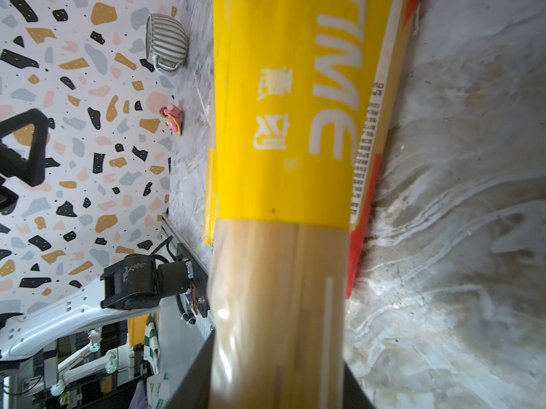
What depth would a depth sensor at the camera report for pixel x=192, y=196?

approx. 50.5 cm

Give the depth of pixel x=45, y=185 relative to the camera.

approx. 55.8 cm

What's the z-distance of pixel x=502, y=213 from the camera?

approx. 12.1 cm

Pixel x=333, y=37 and pixel x=50, y=312: which one is nearer to the camera?

pixel x=333, y=37

